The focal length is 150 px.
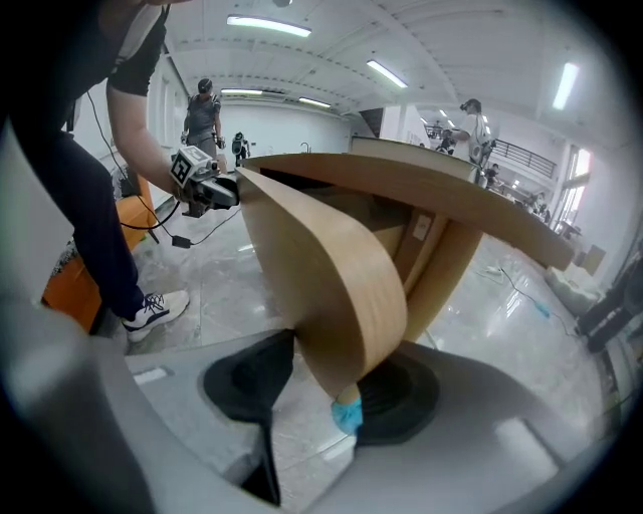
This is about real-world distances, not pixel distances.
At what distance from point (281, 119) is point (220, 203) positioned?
640.2 cm

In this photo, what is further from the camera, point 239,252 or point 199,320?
point 239,252

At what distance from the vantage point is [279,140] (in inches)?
187.40

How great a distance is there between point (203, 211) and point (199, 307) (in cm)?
37.3

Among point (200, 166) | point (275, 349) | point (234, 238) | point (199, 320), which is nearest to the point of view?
point (275, 349)

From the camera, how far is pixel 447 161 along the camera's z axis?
13.4cm

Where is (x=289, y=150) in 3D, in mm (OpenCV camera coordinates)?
(-1285, -4138, 5158)

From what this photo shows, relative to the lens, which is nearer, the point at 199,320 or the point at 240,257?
the point at 199,320

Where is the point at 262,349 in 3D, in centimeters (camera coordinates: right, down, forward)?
(-3.0, 4.7, 6.6)

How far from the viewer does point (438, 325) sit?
47.8 cm

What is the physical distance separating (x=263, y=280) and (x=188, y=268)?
16.49 inches

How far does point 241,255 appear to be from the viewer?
0.74 metres

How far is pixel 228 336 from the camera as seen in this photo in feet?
1.29

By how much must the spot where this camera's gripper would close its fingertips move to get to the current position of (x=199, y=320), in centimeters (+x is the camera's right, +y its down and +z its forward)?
(-41.8, 17.1, 30.7)

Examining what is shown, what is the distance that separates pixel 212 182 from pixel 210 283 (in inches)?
18.20

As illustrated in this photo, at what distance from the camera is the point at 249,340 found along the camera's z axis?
0.07 metres

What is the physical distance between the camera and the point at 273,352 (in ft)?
0.24

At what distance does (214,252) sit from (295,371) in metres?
0.73

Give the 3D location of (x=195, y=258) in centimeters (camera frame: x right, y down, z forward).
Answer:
(-67.9, 1.5, 67.0)

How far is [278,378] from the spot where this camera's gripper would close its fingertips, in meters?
0.04

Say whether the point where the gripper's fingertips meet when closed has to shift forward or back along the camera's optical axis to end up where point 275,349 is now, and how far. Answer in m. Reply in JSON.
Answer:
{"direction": "back", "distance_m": 0.030}

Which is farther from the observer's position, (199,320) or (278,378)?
(199,320)

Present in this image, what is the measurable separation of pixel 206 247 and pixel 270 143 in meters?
5.85

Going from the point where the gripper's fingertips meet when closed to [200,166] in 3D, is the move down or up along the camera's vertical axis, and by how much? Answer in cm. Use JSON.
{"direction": "up", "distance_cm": 25.1}

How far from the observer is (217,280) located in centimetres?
57.3

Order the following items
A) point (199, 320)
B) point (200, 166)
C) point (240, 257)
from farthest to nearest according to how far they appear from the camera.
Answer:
point (240, 257)
point (199, 320)
point (200, 166)

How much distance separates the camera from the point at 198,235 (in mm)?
869
